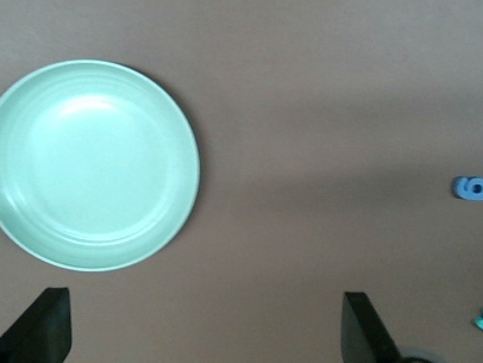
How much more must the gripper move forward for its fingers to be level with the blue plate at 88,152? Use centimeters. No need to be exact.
28 centimeters
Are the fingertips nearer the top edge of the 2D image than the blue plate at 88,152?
No
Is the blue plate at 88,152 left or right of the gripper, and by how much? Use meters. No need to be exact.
Left: 0.13 meters
